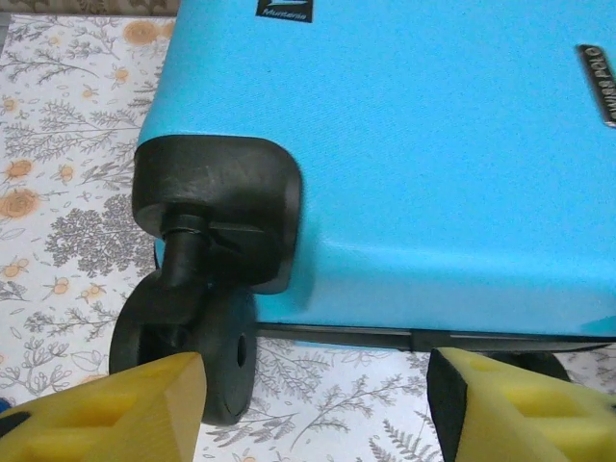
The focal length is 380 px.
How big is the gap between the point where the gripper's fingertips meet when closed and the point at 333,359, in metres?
0.257

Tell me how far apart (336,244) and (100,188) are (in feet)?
1.063

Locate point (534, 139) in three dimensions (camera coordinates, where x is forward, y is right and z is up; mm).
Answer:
(168, 101, 42)

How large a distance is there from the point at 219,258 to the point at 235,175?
39 mm

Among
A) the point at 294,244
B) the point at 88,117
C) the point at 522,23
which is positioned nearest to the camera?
the point at 294,244

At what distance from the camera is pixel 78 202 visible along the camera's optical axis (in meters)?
0.366

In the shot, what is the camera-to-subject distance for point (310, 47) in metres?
0.171

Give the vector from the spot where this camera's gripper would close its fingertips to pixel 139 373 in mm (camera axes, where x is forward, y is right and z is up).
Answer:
(-15, -38, 4)

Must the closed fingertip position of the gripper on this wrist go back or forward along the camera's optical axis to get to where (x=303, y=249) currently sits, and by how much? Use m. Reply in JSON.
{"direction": "forward", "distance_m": 0.053}

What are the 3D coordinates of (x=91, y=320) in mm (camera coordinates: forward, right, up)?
(329, -194, -78)

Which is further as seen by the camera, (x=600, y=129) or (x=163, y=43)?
(x=163, y=43)

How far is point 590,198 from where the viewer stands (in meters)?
0.160

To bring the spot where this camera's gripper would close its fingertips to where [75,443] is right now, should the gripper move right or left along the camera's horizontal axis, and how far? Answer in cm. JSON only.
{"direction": "left", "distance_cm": 3.9}

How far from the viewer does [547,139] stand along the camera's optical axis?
0.168 m

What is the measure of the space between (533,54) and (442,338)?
0.514ft

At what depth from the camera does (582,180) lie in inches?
6.40

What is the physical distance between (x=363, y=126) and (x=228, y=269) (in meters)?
0.085

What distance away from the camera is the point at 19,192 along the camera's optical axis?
36.4cm

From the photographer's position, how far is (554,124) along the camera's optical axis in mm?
172

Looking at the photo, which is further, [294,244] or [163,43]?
[163,43]

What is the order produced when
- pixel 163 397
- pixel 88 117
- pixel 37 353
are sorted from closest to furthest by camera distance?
pixel 163 397 → pixel 37 353 → pixel 88 117

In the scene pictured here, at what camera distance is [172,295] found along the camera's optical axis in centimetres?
13.6

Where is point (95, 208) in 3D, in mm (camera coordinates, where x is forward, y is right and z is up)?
(365, -212, 23)

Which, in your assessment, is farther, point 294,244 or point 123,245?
point 123,245

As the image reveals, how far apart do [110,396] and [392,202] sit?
0.113m

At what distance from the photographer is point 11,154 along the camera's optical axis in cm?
37.7

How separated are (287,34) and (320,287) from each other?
117mm
